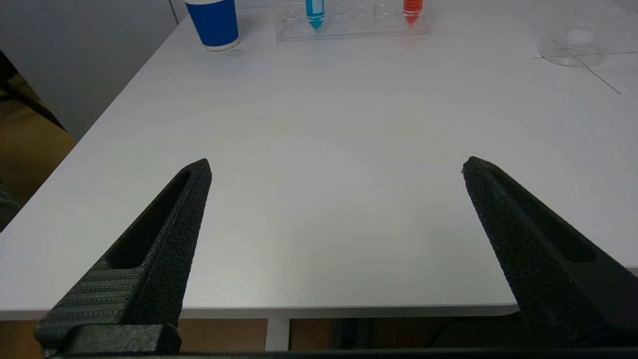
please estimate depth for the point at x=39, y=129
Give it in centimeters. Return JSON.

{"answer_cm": 179.6}

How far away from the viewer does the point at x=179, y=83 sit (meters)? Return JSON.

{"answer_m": 0.449}

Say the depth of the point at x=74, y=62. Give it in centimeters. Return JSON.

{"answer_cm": 76.5}

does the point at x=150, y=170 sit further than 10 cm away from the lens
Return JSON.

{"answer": true}

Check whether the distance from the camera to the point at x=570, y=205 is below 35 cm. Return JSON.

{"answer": true}

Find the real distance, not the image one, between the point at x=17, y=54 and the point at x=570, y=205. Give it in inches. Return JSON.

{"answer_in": 42.5}

